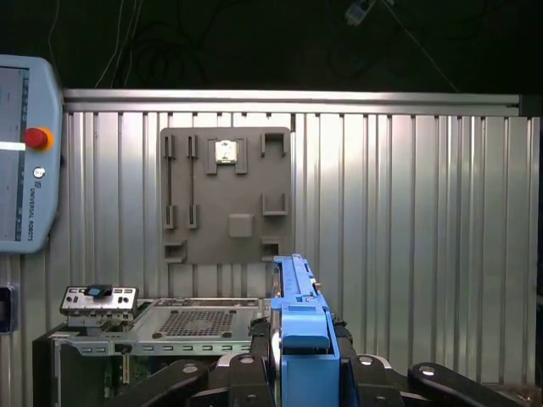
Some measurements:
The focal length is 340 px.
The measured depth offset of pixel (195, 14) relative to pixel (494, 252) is 79 cm.
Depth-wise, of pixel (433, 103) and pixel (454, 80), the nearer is pixel (433, 103).
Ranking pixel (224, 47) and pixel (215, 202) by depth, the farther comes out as pixel (224, 47).
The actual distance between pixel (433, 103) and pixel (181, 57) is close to 112 cm.
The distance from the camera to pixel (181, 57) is 136 cm.
